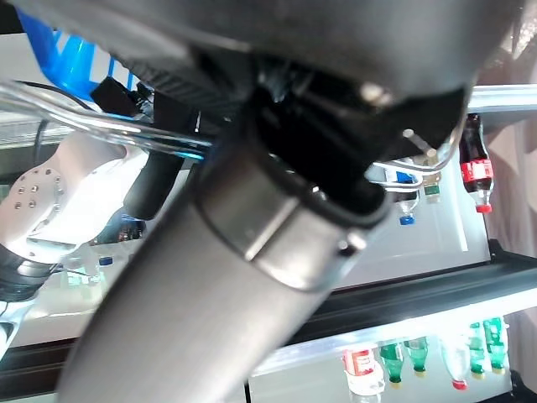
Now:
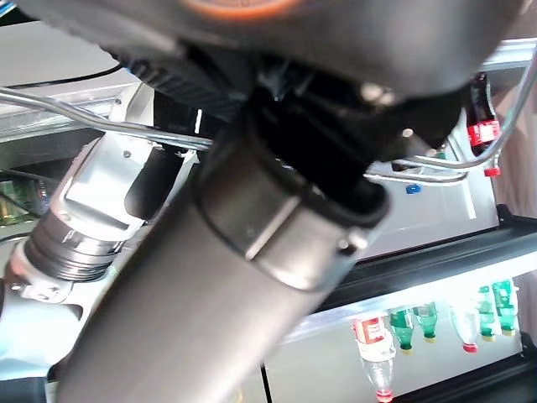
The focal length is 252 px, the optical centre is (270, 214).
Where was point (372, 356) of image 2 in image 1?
[361, 389]
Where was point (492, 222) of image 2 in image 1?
[483, 256]
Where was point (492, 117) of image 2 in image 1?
[484, 156]
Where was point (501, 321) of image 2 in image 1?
[491, 358]
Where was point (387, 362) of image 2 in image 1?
[375, 396]
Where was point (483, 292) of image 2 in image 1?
[474, 328]
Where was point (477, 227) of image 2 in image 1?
[468, 261]
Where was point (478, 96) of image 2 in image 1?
[471, 136]
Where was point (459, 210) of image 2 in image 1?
[452, 242]
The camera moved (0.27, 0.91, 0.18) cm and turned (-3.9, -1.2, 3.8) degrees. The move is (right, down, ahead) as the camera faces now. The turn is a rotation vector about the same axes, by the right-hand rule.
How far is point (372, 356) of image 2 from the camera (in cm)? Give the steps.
Same point in image 1: (361, 389)
Lens distortion: small
Corrected for the turn = (361, 389) rotated by (3.9, 1.2, -3.8) degrees = (373, 360)
Parallax in y = 360 - 356 = 4 px, too small to triangulate
Depth ≈ 50.4 cm
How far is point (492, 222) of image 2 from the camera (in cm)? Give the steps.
Same point in image 1: (483, 256)
Lens distortion: small
Corrected for the turn = (483, 256) rotated by (3.9, 1.2, -3.8) degrees = (492, 225)
Parallax in y = 225 - 222 = 3 px, too small to triangulate
Depth ≈ 76.4 cm
